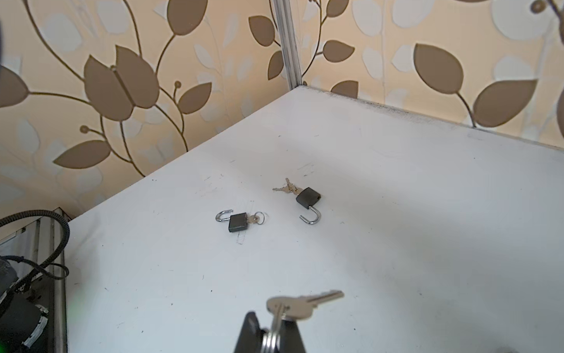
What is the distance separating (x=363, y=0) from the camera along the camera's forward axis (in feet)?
1.880

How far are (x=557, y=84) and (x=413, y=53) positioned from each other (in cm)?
22.7

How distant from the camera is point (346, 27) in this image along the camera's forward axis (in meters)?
0.637

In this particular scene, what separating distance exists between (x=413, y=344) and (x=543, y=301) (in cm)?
13.9

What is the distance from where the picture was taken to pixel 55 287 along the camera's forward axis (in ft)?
1.361

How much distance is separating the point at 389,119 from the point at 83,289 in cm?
65.1

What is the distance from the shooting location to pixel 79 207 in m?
0.625

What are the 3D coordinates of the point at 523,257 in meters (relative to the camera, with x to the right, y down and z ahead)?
(0.277, 0.087, 0.312)

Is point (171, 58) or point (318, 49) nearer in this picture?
point (171, 58)

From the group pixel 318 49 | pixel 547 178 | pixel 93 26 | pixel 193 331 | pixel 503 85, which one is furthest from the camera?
pixel 318 49

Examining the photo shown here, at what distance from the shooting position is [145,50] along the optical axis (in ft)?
1.944

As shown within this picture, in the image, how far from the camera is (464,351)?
258 millimetres

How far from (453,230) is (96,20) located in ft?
2.397

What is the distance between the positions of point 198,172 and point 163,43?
11.98 inches

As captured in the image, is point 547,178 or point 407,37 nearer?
point 547,178

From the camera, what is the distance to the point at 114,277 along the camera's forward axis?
0.410 m

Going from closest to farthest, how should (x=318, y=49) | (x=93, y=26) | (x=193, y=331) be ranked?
(x=193, y=331) → (x=93, y=26) → (x=318, y=49)

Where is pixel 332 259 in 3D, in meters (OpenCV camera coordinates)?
(0.069, 0.105, 0.356)

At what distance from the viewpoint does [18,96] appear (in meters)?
0.488

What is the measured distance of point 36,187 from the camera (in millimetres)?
557

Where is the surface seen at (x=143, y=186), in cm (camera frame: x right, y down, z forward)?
(-32.1, 2.1, 59.0)

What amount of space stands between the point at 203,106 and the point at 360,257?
0.575 meters

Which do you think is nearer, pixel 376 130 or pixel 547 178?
pixel 547 178
